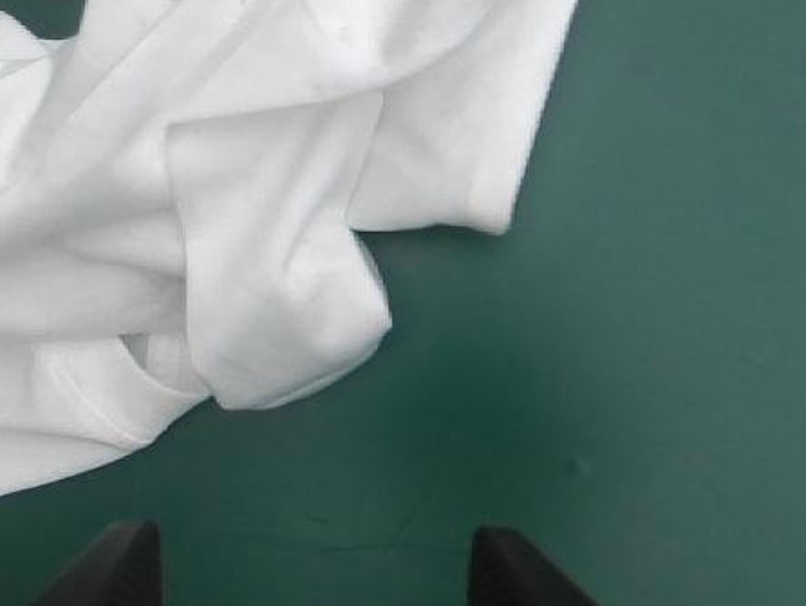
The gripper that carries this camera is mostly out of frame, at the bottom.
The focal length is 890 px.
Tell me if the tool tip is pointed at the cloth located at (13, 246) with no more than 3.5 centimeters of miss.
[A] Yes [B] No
[B]
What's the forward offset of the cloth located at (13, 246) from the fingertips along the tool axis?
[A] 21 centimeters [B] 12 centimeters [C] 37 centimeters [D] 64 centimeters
[B]
